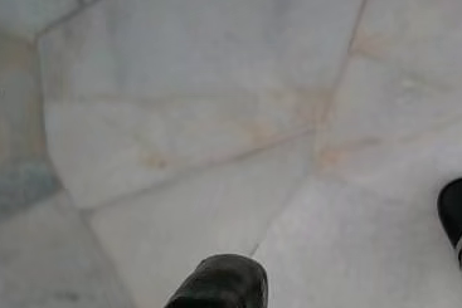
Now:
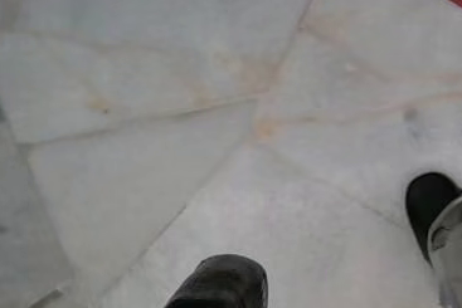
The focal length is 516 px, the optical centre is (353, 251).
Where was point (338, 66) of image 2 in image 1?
[394, 83]
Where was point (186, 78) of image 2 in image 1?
[241, 119]
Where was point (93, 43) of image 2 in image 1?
[141, 98]
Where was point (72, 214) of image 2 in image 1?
[143, 271]
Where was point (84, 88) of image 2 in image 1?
[139, 144]
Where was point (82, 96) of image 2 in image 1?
[137, 152]
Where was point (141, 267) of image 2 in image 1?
out of view
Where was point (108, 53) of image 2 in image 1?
[158, 105]
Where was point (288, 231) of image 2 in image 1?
[367, 257]
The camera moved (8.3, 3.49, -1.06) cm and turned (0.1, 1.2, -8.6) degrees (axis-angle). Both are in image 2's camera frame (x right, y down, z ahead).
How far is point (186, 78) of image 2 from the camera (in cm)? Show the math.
Match in image 1: (241, 119)
Lens distortion: small
Corrected for the turn = (241, 119) rotated by (-0.1, -1.2, 8.6) degrees = (251, 103)
Shift in x = 251 - 186 = 65 px
Pixels from centre = 251 - 353 = -102 px
Depth = (focal length * move right - pixels from centre * move ahead) / shift = (516 * 8.3 - (-102) * (-1.06)) / 65 = (4282.8 - 108.12) / 65 = 4174.68 / 65 = 64.2 cm
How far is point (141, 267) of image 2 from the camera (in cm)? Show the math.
Match in image 1: out of view, so can't triangulate
Estimated depth: about 67.0 cm
